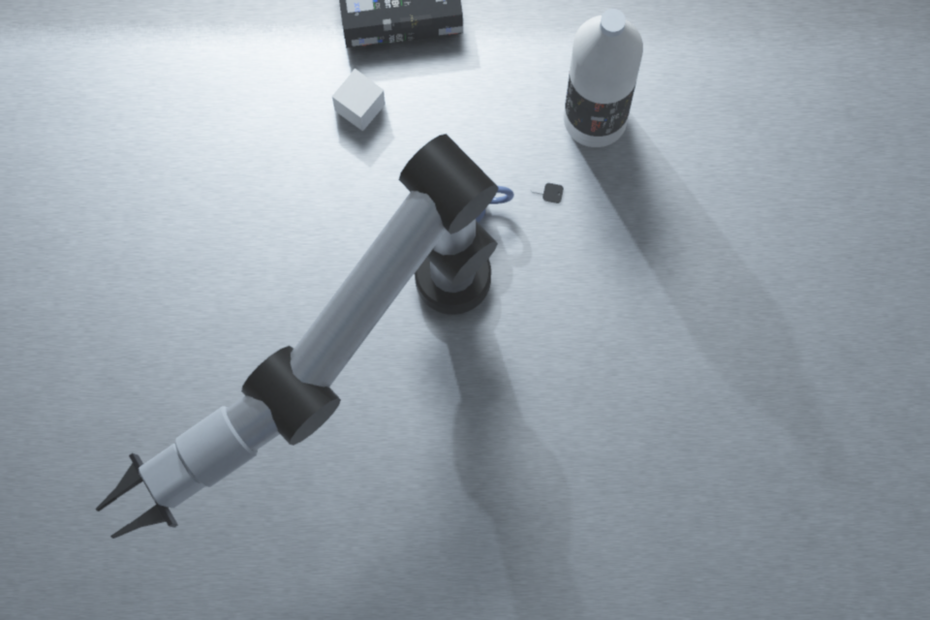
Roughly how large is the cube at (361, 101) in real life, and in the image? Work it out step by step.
Real size ≈ 6.1 cm
Opposite edges: (340, 86), (377, 113)
Apparent size = √((377 - 340)² + (113 - 86)²) = 46 px
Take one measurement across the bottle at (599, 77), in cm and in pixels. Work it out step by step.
Real size ≈ 8.6 cm
Opposite edges: (568, 73), (636, 82)
Apparent size = √((636 - 568)² + (82 - 73)²) = 69 px
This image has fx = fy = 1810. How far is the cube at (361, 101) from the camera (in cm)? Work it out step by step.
Depth = focal length × real size / apparent size = 1810 × 6.1 / 46 = 240.0 cm
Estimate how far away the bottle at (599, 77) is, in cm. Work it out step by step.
Depth = focal length × real size / apparent size = 1810 × 8.6 / 69 = 225.6 cm
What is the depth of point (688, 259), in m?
2.429
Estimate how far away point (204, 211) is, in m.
2.448
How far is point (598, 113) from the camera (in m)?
2.358
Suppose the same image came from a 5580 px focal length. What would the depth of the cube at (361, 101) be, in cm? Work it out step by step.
Depth = focal length × real size / apparent size = 5580 × 6.1 / 46 = 740.0 cm
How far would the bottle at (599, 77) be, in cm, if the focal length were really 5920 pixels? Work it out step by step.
Depth = focal length × real size / apparent size = 5920 × 8.6 / 69 = 737.9 cm
